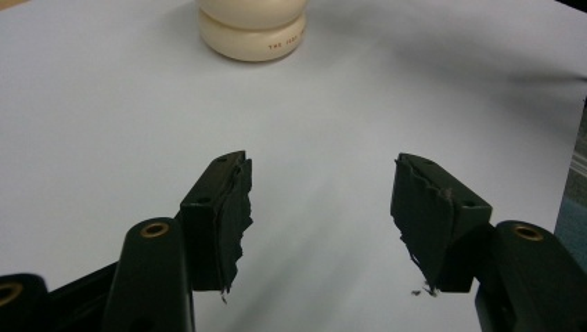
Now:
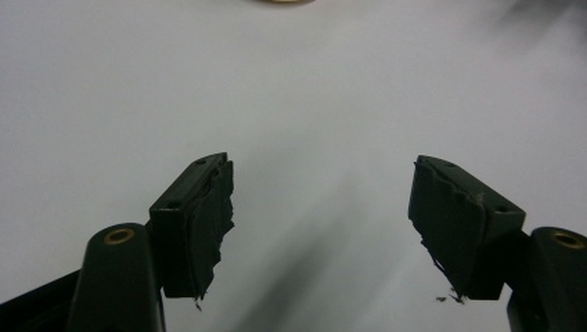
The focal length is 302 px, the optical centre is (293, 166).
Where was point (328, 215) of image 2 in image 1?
[304, 256]
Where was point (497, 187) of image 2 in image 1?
hidden
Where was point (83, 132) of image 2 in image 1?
[84, 195]
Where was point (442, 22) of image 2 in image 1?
[400, 70]
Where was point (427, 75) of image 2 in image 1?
[387, 120]
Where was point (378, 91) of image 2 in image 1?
[345, 139]
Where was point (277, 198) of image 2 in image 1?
[258, 244]
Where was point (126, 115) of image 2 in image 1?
[122, 177]
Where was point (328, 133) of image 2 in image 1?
[302, 181]
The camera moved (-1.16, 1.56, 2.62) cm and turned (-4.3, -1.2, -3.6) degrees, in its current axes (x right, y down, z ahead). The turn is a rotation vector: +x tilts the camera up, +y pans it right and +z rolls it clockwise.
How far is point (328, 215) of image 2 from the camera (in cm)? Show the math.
Same point in image 1: (304, 256)
Lens distortion: small
Corrected for the turn = (304, 256) rotated by (4.3, 1.2, 3.6) degrees = (305, 233)
Disparity in x = 305 - 328 = -23 px
Pixels from centre = 305 - 293 = 12 px
Depth = (focal length * move right - pixels from centre * move ahead) / disparity = (302 * (-1.16) - 12 * 2.62) / (-23) = (-350.32 - 31.44) / (-23) = -381.76 / (-23) = 16.6 cm
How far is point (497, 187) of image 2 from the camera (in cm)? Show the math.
Same point in image 1: hidden, so can't triangulate
Estimated depth ~ 18.4 cm
